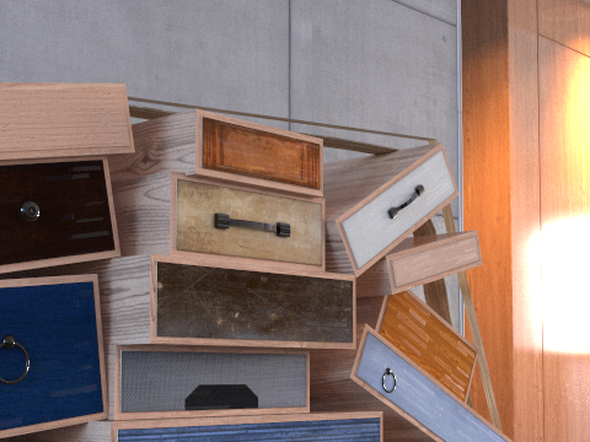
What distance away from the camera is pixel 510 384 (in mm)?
4894

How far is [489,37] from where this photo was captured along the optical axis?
519 centimetres

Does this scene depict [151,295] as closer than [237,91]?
Yes

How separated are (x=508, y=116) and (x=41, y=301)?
11.9 ft

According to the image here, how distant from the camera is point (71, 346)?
180 cm

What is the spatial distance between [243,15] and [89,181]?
1404mm

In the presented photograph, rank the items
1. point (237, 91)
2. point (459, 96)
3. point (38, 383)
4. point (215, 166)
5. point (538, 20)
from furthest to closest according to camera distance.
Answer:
point (538, 20)
point (459, 96)
point (237, 91)
point (215, 166)
point (38, 383)

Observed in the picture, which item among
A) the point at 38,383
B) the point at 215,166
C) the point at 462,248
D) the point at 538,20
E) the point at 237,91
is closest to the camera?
the point at 38,383

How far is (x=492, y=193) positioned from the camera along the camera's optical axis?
16.7ft

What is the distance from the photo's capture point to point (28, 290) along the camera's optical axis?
1.75 meters

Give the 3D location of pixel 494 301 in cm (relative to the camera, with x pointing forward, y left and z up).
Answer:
(500, -93, -37)

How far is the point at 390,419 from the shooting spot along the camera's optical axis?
237 centimetres

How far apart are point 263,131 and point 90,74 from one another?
86 cm

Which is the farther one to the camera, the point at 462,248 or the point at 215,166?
the point at 462,248

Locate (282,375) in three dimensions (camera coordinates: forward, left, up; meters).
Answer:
(2.13, 0.03, -0.30)

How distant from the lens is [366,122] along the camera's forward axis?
3.51m

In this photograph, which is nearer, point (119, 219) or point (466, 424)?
point (119, 219)

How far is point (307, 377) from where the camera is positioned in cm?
219

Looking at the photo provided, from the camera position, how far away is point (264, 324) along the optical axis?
199cm

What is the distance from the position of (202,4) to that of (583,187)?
10.0 ft

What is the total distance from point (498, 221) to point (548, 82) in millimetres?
808

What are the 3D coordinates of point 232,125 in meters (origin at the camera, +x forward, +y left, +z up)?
(1.98, 0.11, 0.17)

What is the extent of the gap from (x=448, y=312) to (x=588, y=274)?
301 cm
